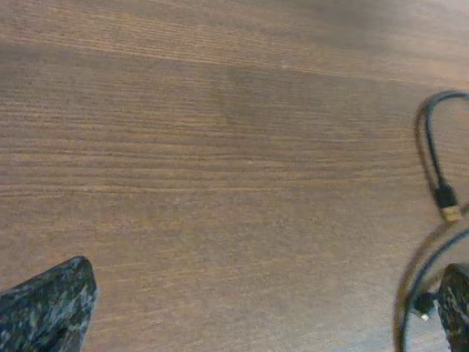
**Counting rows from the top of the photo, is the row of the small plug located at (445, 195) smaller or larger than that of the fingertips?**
smaller

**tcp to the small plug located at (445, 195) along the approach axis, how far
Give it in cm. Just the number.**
22

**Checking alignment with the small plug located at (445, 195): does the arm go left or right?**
right

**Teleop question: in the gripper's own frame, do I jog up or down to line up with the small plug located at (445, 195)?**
down

